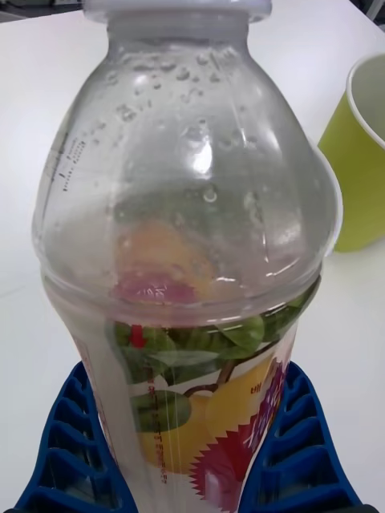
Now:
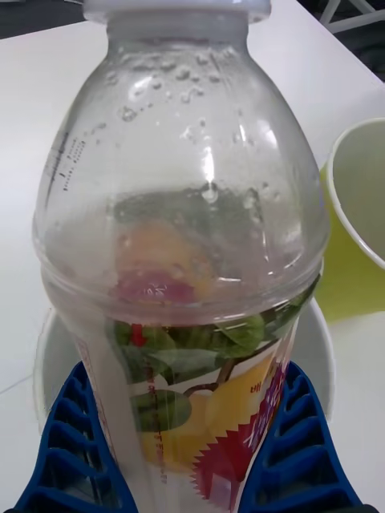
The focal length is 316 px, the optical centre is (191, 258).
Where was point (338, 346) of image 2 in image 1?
[352, 272]
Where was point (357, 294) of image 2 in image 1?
[367, 193]
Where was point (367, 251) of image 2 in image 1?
[375, 137]
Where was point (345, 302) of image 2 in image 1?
[358, 208]
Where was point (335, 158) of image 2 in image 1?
[355, 81]
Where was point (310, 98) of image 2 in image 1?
[342, 71]
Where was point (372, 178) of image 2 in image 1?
out of view
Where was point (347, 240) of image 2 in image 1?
[359, 134]
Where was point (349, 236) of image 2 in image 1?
[360, 128]
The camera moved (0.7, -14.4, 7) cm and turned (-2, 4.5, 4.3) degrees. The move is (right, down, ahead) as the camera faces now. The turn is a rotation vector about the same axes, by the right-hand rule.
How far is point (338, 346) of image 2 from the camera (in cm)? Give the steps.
In image 1: (352, 272)
Lens distortion: small
Corrected for the turn = (352, 272) rotated by (2, -4.5, -4.3) degrees = (322, 250)
Disparity in y = 250 - 346 = -96 px
Pixels from centre = 250 - 258 = -8 px
Depth = (focal length * move down - pixels from centre * move ahead) / disparity = (316 * (-14.4) - (-8) * 7) / (-96) = (-4550.4 - (-56)) / (-96) = -4494.4 / (-96) = 46.8 cm
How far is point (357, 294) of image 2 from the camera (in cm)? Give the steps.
In image 1: (367, 193)
Lens distortion: small
Corrected for the turn = (367, 193) rotated by (2, -4.5, -4.3) degrees = (332, 172)
Disparity in y = 172 - 294 = -122 px
Pixels from centre = 172 - 258 = -86 px
Depth = (focal length * move down - pixels from centre * move ahead) / disparity = (316 * (-14.4) - (-86) * 7) / (-122) = (-4550.4 - (-602)) / (-122) = -3948.4 / (-122) = 32.4 cm
